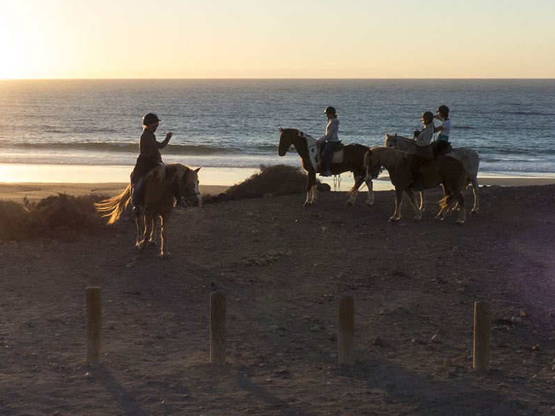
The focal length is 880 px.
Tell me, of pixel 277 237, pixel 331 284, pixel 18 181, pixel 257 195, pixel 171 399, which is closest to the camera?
pixel 171 399

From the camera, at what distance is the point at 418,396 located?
9.65m

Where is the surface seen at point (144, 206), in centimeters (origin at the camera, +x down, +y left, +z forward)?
(-3, 233, 1543)

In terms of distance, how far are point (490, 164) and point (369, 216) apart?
35884 millimetres

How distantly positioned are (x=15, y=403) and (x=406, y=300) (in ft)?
20.6

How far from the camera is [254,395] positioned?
9.66m

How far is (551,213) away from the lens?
64.9 feet

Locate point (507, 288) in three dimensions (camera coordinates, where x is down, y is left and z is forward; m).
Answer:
(1.24, -3.55, 13.94)

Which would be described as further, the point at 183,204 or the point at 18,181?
the point at 18,181

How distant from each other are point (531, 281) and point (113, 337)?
6.73 meters

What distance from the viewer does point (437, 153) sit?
702 inches

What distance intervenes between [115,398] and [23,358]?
1.99 m

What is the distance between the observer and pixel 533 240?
55.0 feet

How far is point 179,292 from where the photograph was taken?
46.0ft

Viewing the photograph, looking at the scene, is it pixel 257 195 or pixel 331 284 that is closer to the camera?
pixel 331 284

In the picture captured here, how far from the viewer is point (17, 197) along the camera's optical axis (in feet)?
104

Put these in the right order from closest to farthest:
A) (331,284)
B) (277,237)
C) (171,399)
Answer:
(171,399) < (331,284) < (277,237)

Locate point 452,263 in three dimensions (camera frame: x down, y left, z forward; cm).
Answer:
(93, -296, 1522)

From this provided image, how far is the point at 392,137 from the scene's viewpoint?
1863 centimetres

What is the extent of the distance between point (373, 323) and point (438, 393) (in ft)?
9.05

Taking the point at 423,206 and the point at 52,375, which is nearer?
the point at 52,375

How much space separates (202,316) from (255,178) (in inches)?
418

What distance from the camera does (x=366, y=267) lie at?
15120 mm
